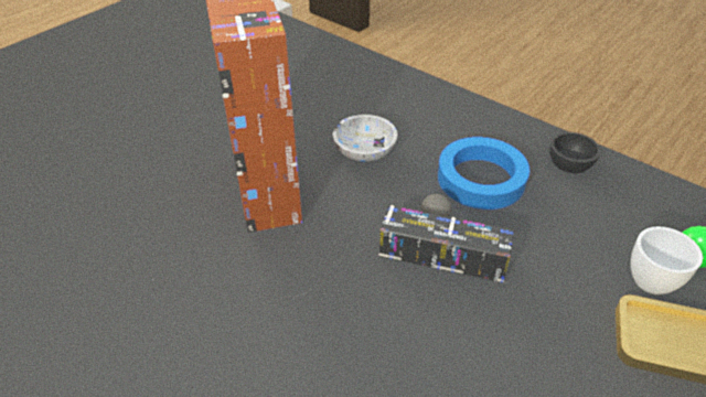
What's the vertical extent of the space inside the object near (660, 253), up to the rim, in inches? 1.8
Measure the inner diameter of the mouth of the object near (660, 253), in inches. 2.2
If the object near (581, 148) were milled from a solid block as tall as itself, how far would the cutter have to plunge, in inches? 0.9
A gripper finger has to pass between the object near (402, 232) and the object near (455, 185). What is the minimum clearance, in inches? 2.5
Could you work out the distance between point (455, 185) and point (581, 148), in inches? 7.8
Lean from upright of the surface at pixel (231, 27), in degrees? 90
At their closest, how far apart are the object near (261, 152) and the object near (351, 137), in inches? 2.5
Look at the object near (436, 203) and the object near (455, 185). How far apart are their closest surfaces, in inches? 1.0
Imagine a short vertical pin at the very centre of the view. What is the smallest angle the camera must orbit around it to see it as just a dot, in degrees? 46
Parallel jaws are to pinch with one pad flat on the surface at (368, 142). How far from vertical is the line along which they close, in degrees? 0
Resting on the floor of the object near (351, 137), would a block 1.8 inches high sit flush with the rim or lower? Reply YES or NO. NO
